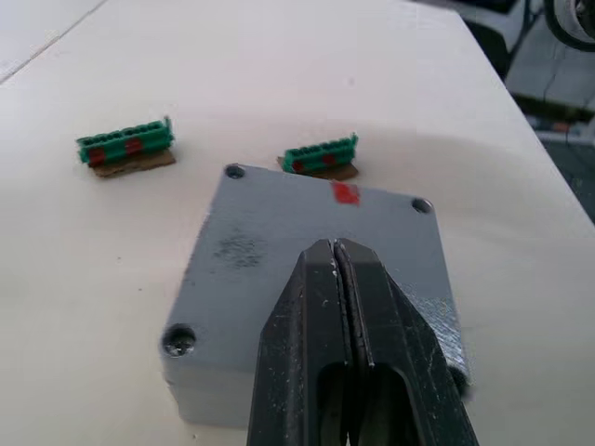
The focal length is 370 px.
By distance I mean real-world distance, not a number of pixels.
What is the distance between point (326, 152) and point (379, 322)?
14.8 centimetres

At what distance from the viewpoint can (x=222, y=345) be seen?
0.271 ft

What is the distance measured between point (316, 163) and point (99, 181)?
112mm

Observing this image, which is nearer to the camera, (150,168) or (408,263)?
(408,263)

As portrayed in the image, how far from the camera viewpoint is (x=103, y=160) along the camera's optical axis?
0.182m

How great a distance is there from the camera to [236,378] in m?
0.082

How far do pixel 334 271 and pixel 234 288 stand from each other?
0.092 feet

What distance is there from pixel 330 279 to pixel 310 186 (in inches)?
2.21

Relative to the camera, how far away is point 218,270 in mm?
98

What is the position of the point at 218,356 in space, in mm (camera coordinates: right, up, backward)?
(-18, -30, -81)

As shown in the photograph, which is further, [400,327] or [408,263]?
[408,263]

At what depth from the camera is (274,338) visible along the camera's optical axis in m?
0.069

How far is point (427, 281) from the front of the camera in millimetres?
106

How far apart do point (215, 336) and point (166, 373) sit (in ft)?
0.053

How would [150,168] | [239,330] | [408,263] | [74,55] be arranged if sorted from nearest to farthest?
[239,330]
[408,263]
[150,168]
[74,55]

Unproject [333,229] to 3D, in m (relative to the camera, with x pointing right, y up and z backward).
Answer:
(0.011, -0.002, -0.116)

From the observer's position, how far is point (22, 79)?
0.225 meters

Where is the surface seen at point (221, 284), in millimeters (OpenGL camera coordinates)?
(-20, -16, -94)

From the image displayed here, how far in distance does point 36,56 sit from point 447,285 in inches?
11.58

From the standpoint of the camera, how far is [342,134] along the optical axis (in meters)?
0.238

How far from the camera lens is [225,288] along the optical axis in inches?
3.69

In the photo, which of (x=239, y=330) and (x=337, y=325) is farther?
(x=239, y=330)

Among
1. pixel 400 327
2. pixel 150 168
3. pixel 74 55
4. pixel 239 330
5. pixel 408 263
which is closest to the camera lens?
pixel 400 327
